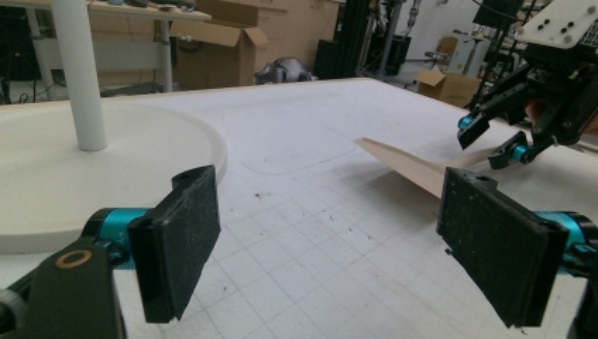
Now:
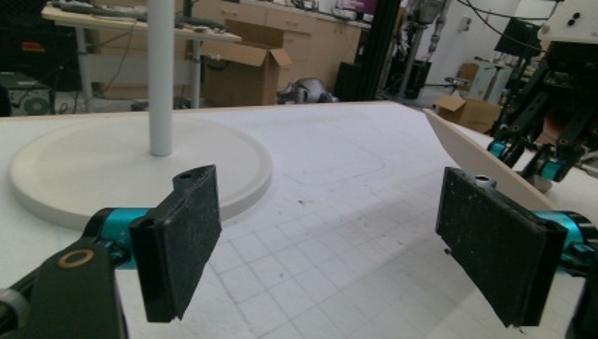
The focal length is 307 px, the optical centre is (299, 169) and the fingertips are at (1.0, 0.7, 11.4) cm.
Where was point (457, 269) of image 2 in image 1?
[432, 264]
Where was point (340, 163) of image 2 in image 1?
[307, 147]
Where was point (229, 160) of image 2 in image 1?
[176, 151]
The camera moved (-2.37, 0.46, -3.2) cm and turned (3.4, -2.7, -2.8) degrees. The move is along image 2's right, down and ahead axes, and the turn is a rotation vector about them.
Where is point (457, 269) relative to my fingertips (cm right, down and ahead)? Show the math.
In image 1: (432, 264)
Lens distortion: small
With the camera's turn undone = (432, 264) rotated by (-3.4, 2.7, 2.8) degrees = (447, 294)
Disparity in y = 294 - 269 = 25 px
Pixels from centre = 294 - 169 = 125 px
Depth = (focal length * move down - pixels from centre * move ahead) / disparity = (307 * 0.46 - 125 * (-3.2)) / 25 = (141.22 - (-400)) / 25 = 541.22 / 25 = 21.6 cm
Right of the camera = (x - centre x) * depth / focal length = (457 - 299) * 21.6 / 307 = 11.1 cm
Down from the camera = (y - centre y) * depth / focal length = (269 - 169) * 21.6 / 307 = 7.0 cm
From the fingertips = (right, down, depth) - fingertips = (11.1, 7.0, 21.6) - (1.0, 0.7, 11.4) = (10.1, 6.3, 10.2) cm
Between the fingers? no
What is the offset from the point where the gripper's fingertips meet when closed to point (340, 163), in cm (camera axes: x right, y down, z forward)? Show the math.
In image 1: (307, 147)
Lens distortion: small
With the camera's turn undone = (307, 147) rotated by (-3.4, 2.7, 2.8) degrees = (322, 166)
Disparity in x = 322 - 340 = -18 px
Pixels from centre = 322 - 299 = 23 px
Depth = (focal length * move right - pixels from centre * move ahead) / disparity = (307 * (-2.37) - 23 * (-3.2)) / (-18) = (-727.59 - (-73.6)) / (-18) = -653.99 / (-18) = 36.3 cm
Right of the camera = (x - centre x) * depth / focal length = (340 - 299) * 36.3 / 307 = 4.8 cm
Down from the camera = (y - centre y) * depth / focal length = (163 - 169) * 36.3 / 307 = -0.7 cm
From the fingertips = (right, down, depth) - fingertips = (4.8, -0.7, 36.3) - (1.0, 0.7, 11.4) = (3.8, -1.4, 24.9) cm
Between the fingers? no
